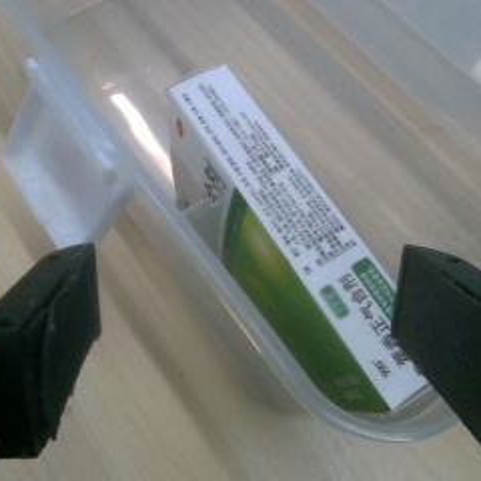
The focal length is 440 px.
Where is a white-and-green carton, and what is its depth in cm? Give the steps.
Pixel: (301, 265)
Edge pixels: (169, 90), (404, 399)
Size in the image = √((404 − 169)² + (399 − 90)²) = 388 px
Physical size ≈ 13.7 cm
Depth = focal length × physical size ÷ size in the image = 440 × 13.7 ÷ 388 = 15.5 cm
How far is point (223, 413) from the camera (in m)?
0.221
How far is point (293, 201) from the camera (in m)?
0.154
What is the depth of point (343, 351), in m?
0.140
